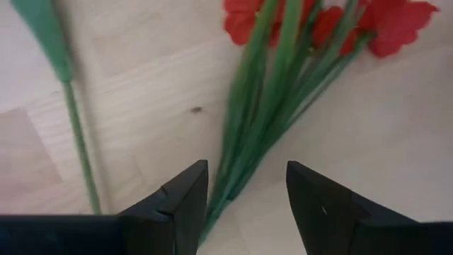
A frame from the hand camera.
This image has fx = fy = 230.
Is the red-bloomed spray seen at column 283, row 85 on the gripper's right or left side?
Pretty sure it's right.
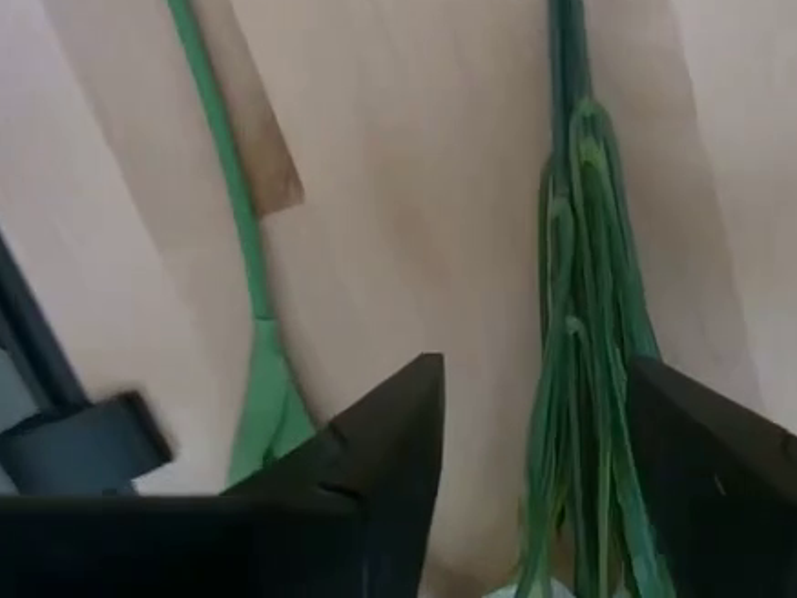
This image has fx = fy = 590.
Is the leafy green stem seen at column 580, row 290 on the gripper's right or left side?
Pretty sure it's right.
